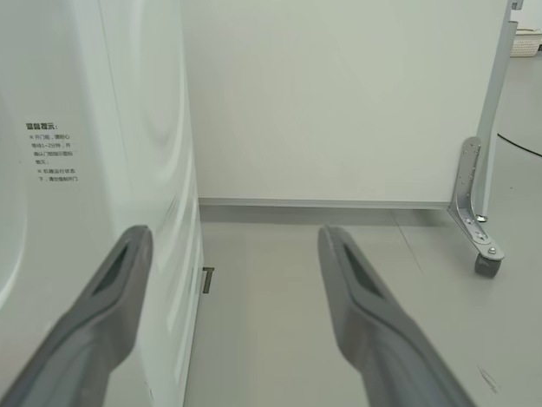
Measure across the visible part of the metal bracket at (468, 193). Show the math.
Actual span ≈ 23.1 cm
Edges: (460, 154), (481, 256)
Apparent span = √((481 − 460)² + (256 − 154)²) = 104 px
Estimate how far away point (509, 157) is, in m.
1.364
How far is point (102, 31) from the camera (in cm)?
30.0
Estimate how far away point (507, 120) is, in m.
1.655
